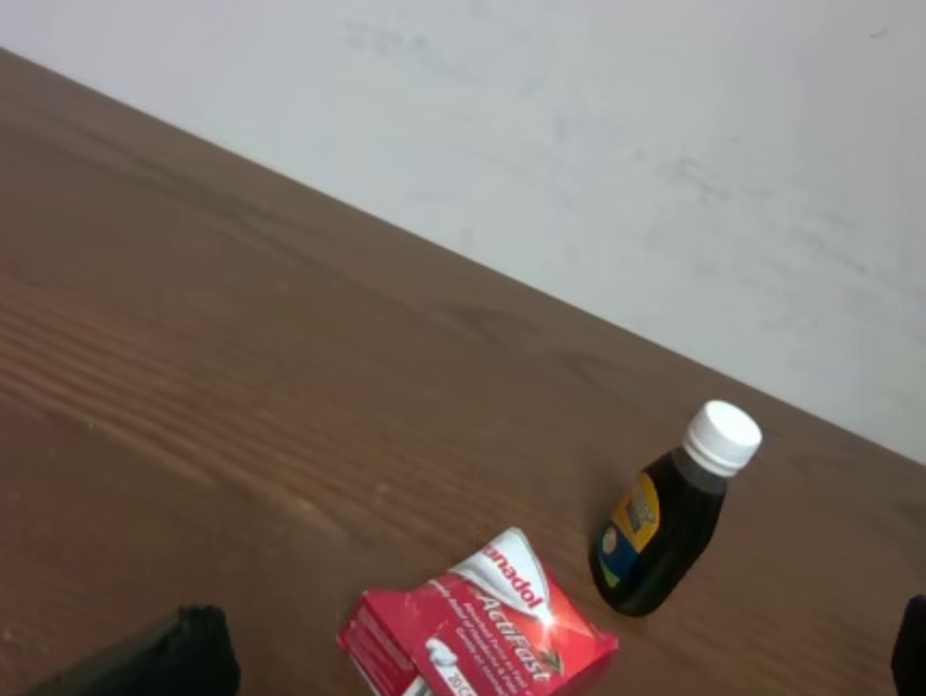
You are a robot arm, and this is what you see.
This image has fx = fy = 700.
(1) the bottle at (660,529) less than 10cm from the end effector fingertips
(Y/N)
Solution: N
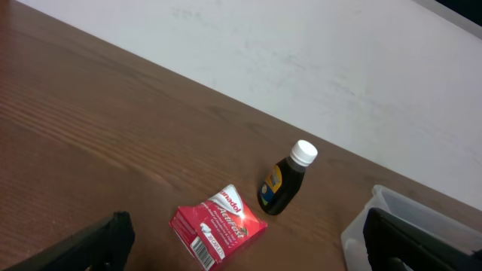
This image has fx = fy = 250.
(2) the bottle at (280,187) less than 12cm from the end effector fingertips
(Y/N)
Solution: N
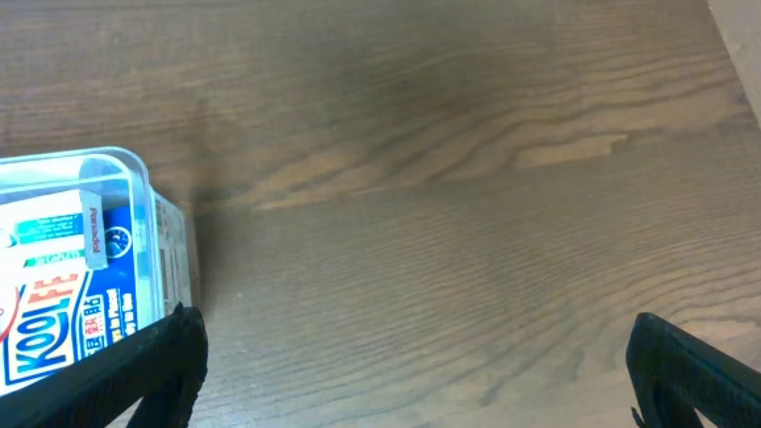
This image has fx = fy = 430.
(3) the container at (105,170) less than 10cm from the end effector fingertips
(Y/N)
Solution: N
